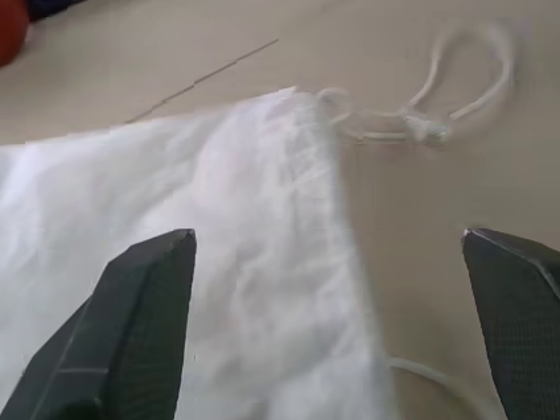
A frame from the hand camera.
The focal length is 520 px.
(1) i need the depth for the point at (27, 177)
No need to be exact.
Solution: 182 mm or so.
(2) What's the distance from my viewpoint to the point at (407, 119)? No need to be exact.
Solution: Its depth is about 179 mm.
(3) What is the depth value of the point at (420, 151)? No need to be exact.
Solution: 166 mm or so.
(4) The point at (377, 180) is how far from the camera? No need to be exact.
Solution: I'd say 156 mm.
(5) Any idea how far the point at (365, 128) is from the point at (64, 230)? No need to be exact.
Solution: I get 103 mm.
